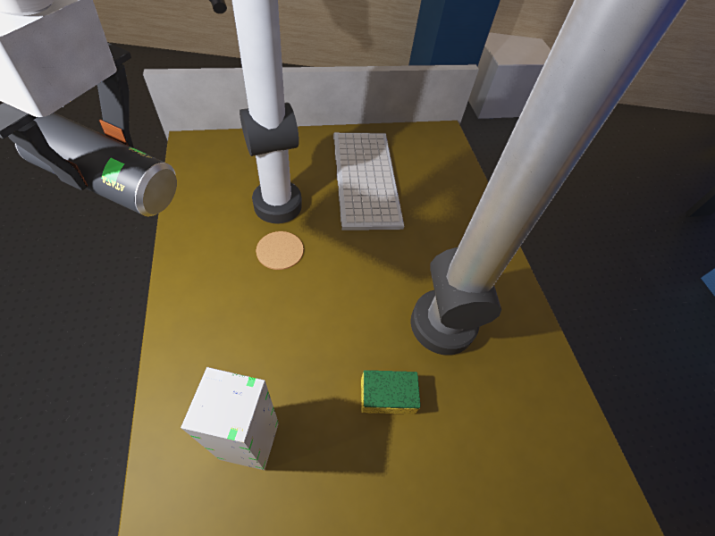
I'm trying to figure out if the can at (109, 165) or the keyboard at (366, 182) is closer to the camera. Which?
Of the can at (109, 165) and the keyboard at (366, 182), the one in front from the camera's view is the can.
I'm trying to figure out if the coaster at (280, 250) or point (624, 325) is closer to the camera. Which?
Of the coaster at (280, 250) and point (624, 325), the one in front from the camera's view is the coaster at (280, 250).
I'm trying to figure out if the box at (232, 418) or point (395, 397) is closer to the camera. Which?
Of the box at (232, 418) and point (395, 397), the one in front from the camera's view is the box at (232, 418).
